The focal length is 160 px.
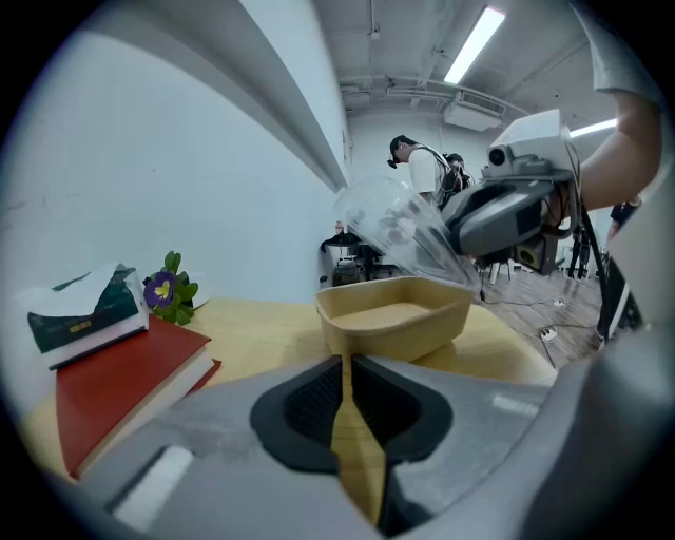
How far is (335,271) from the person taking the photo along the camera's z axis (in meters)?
2.01

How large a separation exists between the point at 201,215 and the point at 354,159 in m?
3.06

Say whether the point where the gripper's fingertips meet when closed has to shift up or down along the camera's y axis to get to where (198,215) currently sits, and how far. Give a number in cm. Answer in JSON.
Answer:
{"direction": "up", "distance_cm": 19.8}

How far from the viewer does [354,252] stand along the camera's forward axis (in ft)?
7.84

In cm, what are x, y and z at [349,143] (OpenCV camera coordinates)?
(17.0, -232.2, 236.8)

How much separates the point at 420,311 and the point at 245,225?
0.56 m

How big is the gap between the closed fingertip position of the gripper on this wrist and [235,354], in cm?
13.6

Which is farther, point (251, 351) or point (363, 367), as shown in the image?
point (251, 351)

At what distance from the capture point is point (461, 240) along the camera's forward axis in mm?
87

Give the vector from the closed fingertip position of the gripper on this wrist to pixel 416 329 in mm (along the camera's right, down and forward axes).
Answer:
(53, -9, 8)

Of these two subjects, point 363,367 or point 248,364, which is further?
point 248,364

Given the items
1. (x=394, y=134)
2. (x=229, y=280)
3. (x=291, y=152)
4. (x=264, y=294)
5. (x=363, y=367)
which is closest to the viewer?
(x=363, y=367)

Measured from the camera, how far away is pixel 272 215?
645mm

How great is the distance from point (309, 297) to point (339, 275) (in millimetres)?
917

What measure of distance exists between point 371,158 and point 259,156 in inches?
108.37

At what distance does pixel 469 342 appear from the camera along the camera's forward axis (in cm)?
14.9

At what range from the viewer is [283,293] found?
750 millimetres

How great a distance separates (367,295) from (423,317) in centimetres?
9.5

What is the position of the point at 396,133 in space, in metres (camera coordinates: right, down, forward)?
(1.028, -2.597, 2.277)

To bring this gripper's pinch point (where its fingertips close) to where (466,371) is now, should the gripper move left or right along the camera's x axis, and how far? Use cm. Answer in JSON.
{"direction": "right", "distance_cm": 11.3}

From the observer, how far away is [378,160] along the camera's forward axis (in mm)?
2514

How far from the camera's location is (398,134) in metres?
2.28

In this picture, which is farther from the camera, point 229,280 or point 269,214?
point 269,214

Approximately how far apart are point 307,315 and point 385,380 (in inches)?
7.27

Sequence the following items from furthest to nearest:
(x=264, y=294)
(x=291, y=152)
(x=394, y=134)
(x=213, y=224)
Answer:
(x=394, y=134) → (x=291, y=152) → (x=264, y=294) → (x=213, y=224)

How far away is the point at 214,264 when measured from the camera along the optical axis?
363 mm

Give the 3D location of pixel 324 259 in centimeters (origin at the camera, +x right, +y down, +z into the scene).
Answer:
(-15.1, -13.8, 151.8)
